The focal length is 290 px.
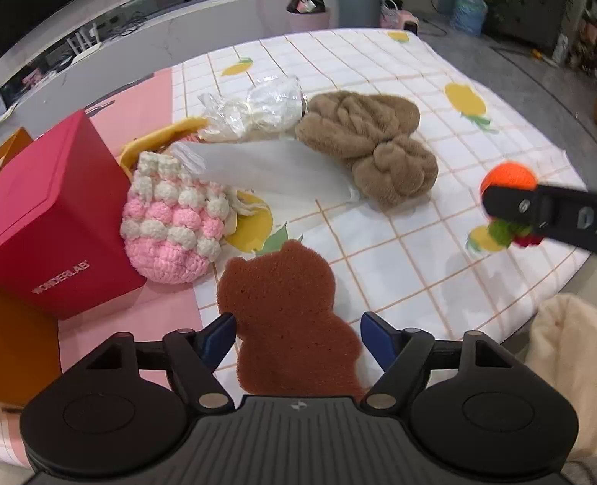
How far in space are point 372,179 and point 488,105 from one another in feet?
0.971

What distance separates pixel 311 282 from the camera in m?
0.138

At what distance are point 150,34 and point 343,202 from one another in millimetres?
1577

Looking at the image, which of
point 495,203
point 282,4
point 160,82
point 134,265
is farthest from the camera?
point 282,4

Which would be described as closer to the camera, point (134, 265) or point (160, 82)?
point (134, 265)

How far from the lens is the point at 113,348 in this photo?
74 millimetres

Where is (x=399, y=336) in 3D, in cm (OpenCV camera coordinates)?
(3.7, 3.4, 9.8)

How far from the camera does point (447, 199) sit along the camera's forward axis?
0.240 meters

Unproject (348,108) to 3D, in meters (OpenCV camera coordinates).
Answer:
(0.043, -0.116, 0.229)

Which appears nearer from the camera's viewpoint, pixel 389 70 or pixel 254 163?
pixel 254 163

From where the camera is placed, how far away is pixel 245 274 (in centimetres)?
13.9

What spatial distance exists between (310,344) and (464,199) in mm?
207

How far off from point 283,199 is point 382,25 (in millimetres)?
1701

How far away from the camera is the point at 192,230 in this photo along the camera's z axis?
19.1 centimetres

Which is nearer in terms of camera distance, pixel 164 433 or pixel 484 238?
pixel 164 433

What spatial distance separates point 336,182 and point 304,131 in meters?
0.057

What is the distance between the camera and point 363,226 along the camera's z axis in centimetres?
22.8

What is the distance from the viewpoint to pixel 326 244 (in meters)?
0.221

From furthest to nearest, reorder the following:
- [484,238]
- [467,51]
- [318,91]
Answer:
[467,51] → [318,91] → [484,238]

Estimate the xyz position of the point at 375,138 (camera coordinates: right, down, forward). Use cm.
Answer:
(6.1, -8.3, 21.3)

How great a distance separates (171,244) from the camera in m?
0.187

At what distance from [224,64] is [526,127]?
1.571ft

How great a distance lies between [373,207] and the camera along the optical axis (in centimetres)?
23.6
